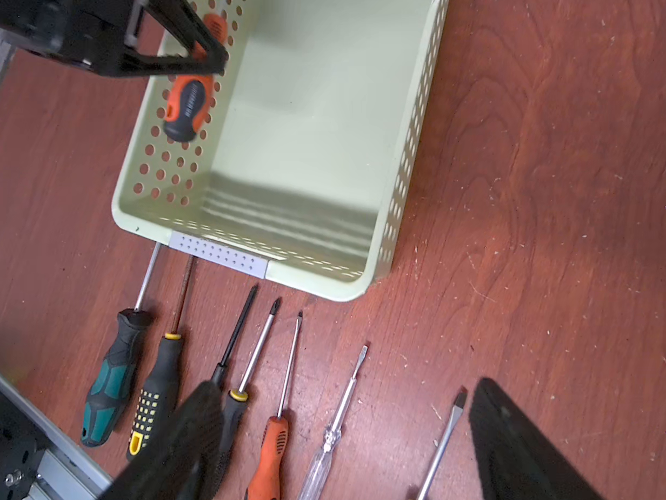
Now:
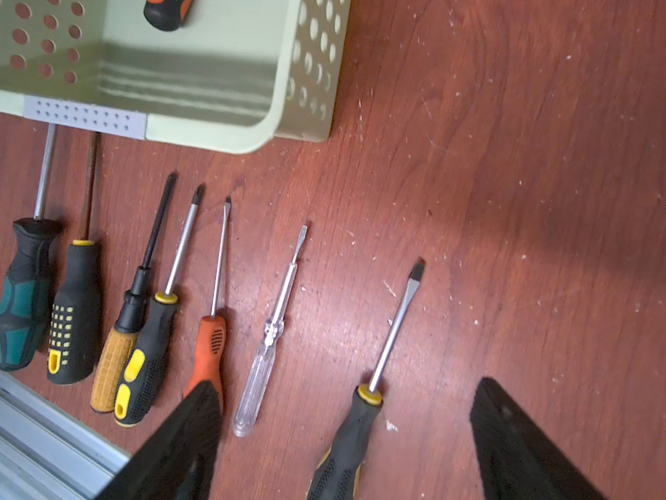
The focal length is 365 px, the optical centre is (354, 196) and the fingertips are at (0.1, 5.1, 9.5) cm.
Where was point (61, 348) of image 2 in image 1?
[144, 432]
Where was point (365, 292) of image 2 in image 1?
[414, 412]
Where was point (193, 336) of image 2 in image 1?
[258, 433]
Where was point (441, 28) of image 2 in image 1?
[483, 200]
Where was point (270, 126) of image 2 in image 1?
[363, 285]
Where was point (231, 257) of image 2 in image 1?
[298, 364]
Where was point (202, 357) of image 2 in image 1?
[268, 456]
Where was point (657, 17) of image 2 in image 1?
[652, 215]
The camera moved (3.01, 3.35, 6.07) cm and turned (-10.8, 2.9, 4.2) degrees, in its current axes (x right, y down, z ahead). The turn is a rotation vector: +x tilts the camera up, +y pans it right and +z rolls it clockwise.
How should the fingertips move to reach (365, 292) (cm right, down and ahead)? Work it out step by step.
Same point in image 1: (414, 412)
Lens distortion: small
Without the rotation = (414, 412) rotated by (10.8, -2.9, -4.2) degrees = (403, 323)
Shift in x = 403 - 365 = 38 px
Pixels from centre = 403 - 354 = 49 px
Depth = (focal length · move right - pixels from centre · move ahead) / shift = (365 · 3.01 - 49 · 6.07) / 38 = (1098.65 - 297.43) / 38 = 801.22 / 38 = 21.1 cm
Right of the camera ≈ 0.7 cm
Down from the camera ≈ 5.2 cm
Offset = (right, down, depth) - fingertips = (0.7, 5.2, 21.1) - (0.1, 5.1, 9.5) = (0.6, 0.1, 11.6) cm
Between the fingers? no
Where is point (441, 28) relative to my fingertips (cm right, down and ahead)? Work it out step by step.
Same point in image 1: (483, 200)
Lens distortion: small, but non-square pixels can throw off triangulation
Depth by eye ≈ 20.2 cm
Right of the camera ≈ 4.9 cm
Down from the camera ≈ -8.7 cm
Offset = (right, down, depth) - fingertips = (4.9, -8.7, 20.2) - (0.1, 5.1, 9.5) = (4.8, -13.8, 10.7) cm
Between the fingers? no
